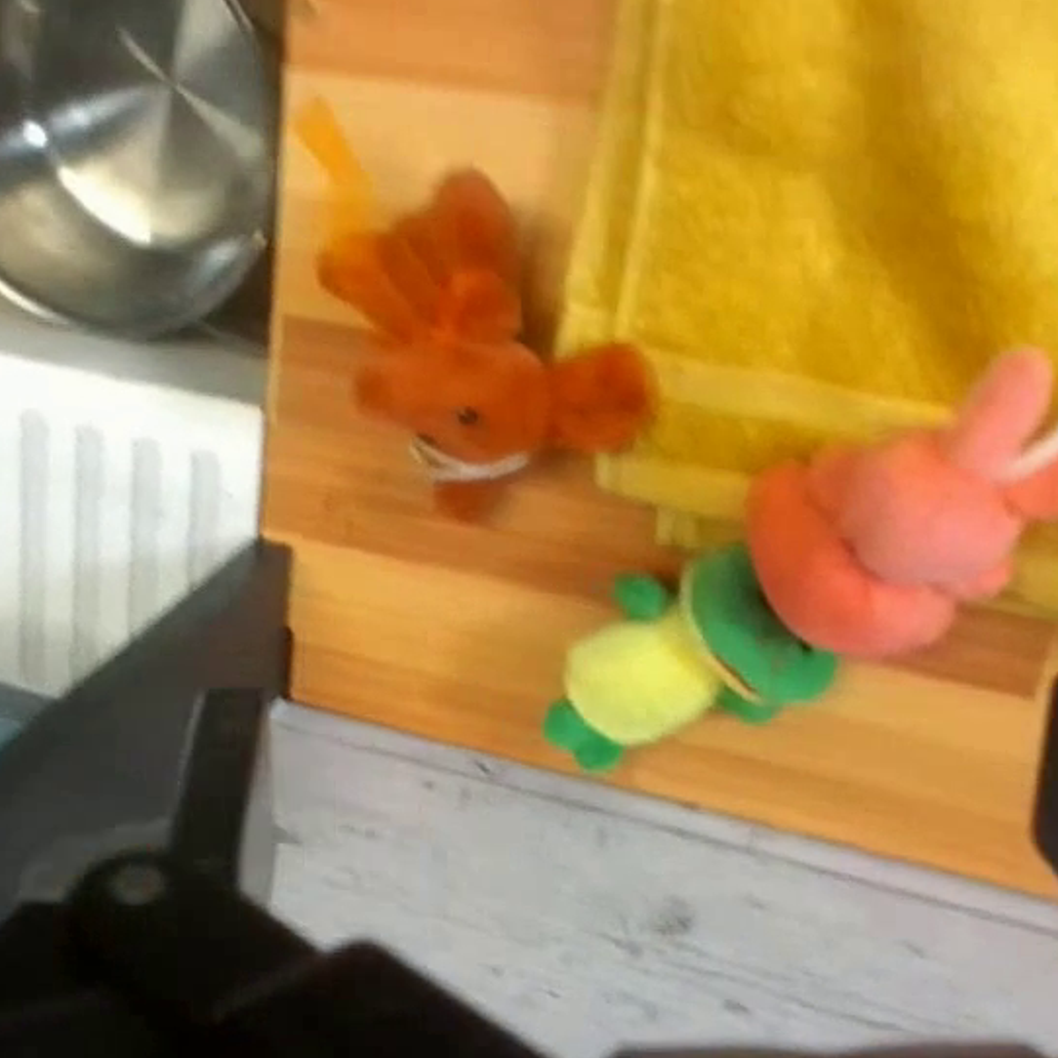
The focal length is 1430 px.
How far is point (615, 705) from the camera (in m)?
0.355
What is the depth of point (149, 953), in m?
0.102
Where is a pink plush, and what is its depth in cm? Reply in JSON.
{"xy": [891, 522], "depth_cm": 30.2}
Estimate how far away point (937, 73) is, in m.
0.293
